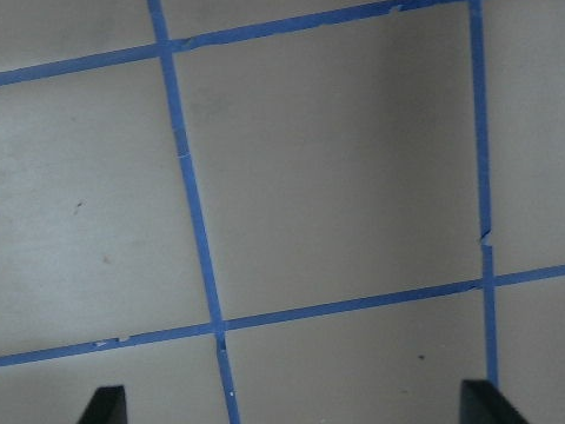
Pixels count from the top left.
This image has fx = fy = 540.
| point (563, 382) camera depth | 0.522 m |
| lens-to-point (62, 227) distance | 0.446 m |
| less depth (point (432, 98) vs point (446, 393)) | point (432, 98) |
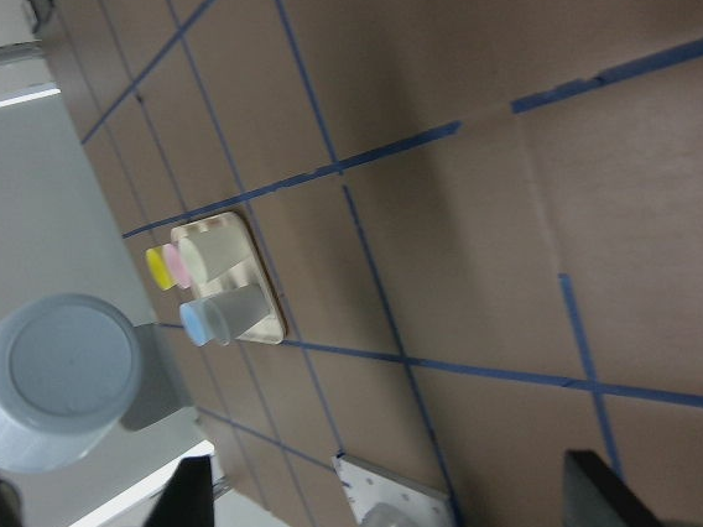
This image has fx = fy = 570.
| point (188, 256) camera depth | 0.849 m |
| lens-to-point (233, 371) distance | 1.173 m |
| less depth (point (357, 171) vs point (302, 395)) | point (357, 171) |
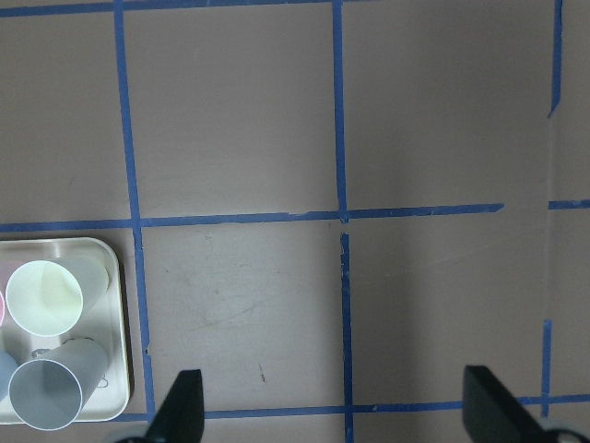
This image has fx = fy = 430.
| point (120, 307) camera depth | 0.498 m |
| lens-to-point (414, 177) distance | 0.488 m |
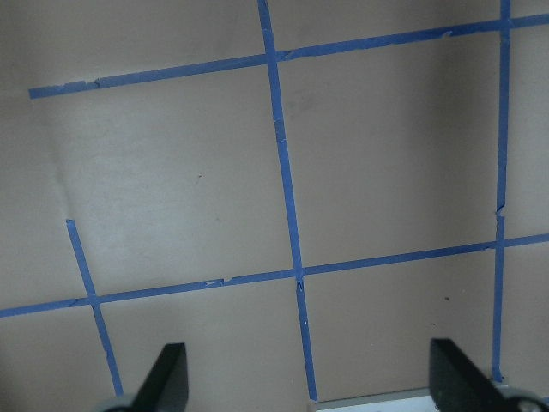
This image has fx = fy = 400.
| point (147, 201) camera depth | 0.438 m |
| lens-to-point (513, 386) distance | 0.526 m |
